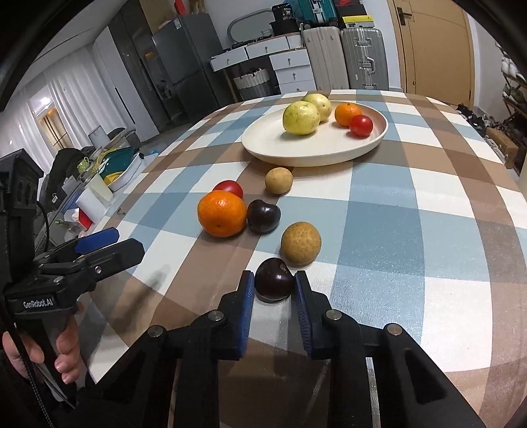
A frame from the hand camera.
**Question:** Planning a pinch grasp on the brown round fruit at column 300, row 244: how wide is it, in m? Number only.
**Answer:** 0.026

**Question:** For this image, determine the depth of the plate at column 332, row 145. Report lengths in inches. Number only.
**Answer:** 8.6

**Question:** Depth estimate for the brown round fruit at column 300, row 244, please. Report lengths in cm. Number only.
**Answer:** 12.0

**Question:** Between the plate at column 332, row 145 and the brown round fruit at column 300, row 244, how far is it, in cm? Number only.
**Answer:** 15.5

